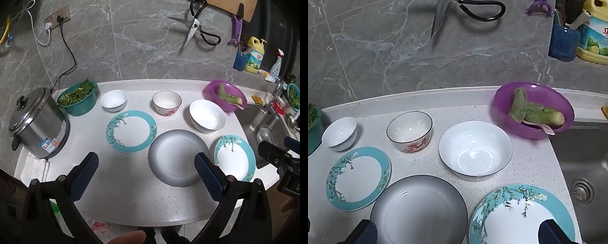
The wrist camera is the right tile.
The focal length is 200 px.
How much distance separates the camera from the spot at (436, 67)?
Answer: 558 mm
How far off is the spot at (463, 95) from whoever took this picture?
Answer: 613 mm
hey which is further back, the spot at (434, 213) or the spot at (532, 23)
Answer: the spot at (532, 23)
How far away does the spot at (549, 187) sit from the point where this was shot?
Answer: 395 mm
